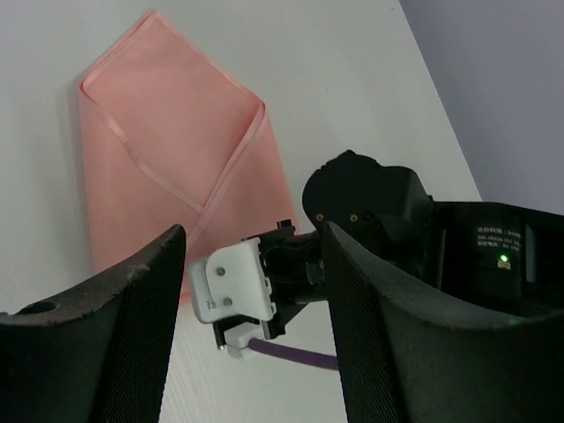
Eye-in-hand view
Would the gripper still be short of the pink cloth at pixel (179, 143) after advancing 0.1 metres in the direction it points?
yep
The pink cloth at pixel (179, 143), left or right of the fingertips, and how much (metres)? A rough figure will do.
With respect to the gripper tips, the lateral displacement of the pink cloth at pixel (179, 143) is 0.08 metres to the left.
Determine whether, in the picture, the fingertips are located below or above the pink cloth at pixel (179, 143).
In the picture, the fingertips are below the pink cloth at pixel (179, 143).
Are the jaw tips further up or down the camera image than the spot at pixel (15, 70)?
In the camera image, the jaw tips appear further down.
